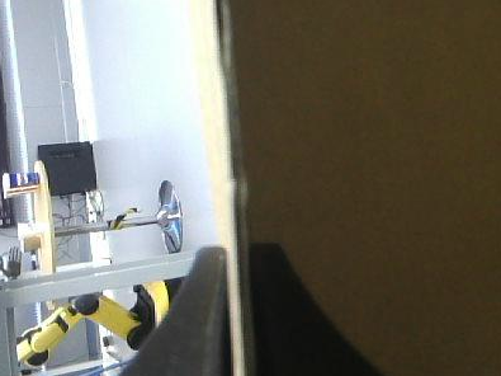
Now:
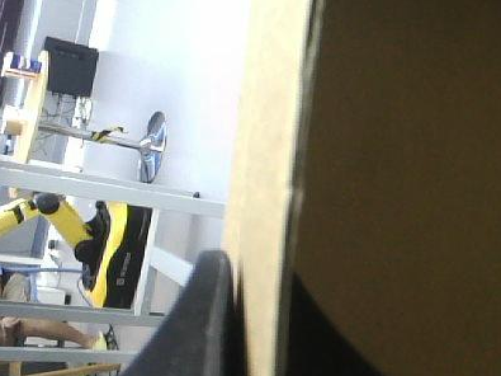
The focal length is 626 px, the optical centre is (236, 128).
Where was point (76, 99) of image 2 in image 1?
[85, 195]
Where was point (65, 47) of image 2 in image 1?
[58, 150]
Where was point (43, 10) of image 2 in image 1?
[27, 123]
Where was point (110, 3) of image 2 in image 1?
[87, 94]
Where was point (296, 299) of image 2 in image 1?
on the gripper
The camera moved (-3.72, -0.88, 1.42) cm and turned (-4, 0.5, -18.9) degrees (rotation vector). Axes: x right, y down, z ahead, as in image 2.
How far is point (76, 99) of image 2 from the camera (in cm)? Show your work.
Match in image 1: (85, 195)
Lens distortion: small
Corrected for the turn = (85, 195) rotated by (4, -0.5, 18.9) degrees = (73, 99)
Shift in x = 73 - 76 = -3 px, too small to triangulate
Depth by eye ≈ 517.9 cm
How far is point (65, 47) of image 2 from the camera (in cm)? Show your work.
Match in image 1: (58, 150)
Lens distortion: small
Corrected for the turn = (58, 150) rotated by (4, -0.5, 18.9) degrees = (61, 47)
Shift in x = 61 - 65 = -4 px, too small to triangulate
Depth by eye ≈ 510.0 cm
